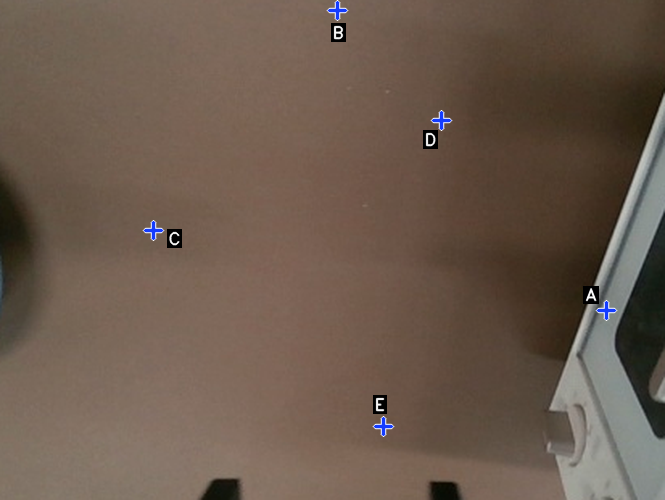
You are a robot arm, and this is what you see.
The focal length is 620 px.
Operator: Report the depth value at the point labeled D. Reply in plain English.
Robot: The camera is 37.0 cm from the point labeled D.
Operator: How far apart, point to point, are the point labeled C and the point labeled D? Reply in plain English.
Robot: About 20.0 cm apart.
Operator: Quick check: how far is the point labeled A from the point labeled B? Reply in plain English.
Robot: ~23.2 cm
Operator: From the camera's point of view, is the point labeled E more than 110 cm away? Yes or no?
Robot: no
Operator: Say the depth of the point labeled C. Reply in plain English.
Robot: About 42.1 cm from the camera.
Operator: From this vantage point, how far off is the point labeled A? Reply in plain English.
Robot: Somewhere near 35.8 cm.
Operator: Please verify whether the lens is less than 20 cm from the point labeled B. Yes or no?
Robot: no
